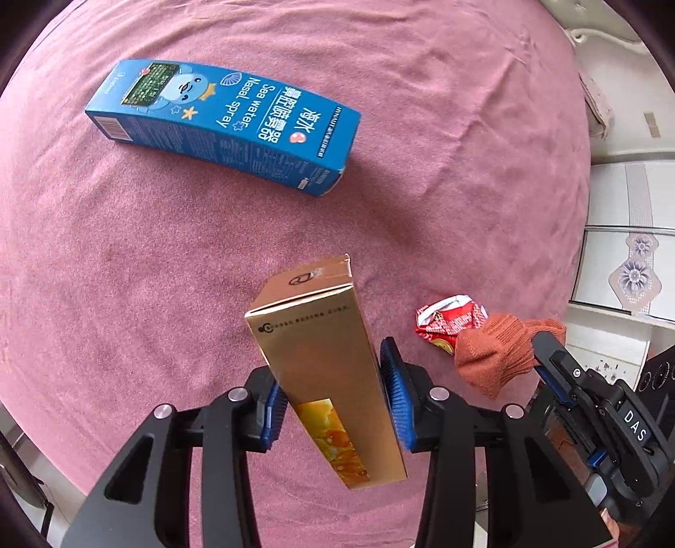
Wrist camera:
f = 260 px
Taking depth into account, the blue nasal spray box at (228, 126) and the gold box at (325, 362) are 12 cm apart.
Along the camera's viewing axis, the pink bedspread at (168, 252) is 14 cm out.
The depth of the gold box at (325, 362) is 8 cm.
